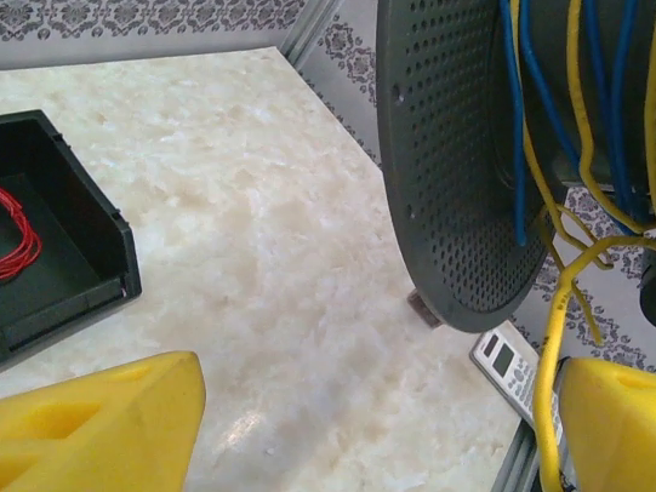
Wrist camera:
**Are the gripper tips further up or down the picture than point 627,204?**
The gripper tips are further down in the picture.

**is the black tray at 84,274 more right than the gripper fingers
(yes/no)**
No.

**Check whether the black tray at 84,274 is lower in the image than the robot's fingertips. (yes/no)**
No.

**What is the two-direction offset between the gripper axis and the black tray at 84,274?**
The gripper should go 27.2 cm to the left and 17.5 cm down.

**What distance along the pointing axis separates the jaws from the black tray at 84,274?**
Looks like 28.9 cm.

